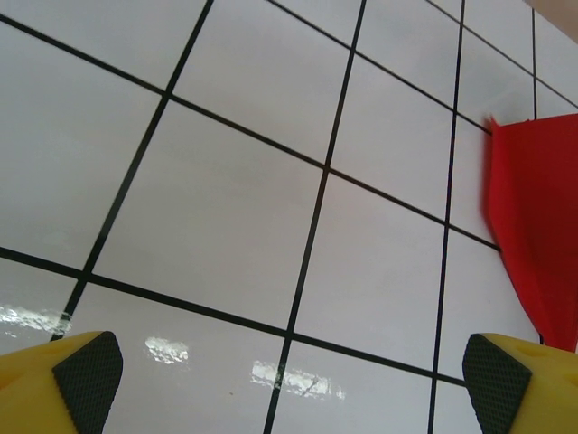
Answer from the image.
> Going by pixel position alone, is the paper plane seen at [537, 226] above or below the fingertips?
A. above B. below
A.
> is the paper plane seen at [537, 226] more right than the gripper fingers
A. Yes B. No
A.
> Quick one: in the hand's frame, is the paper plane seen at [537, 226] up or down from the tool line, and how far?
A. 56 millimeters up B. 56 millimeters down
B.
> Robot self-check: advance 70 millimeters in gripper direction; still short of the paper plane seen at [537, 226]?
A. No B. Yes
B.
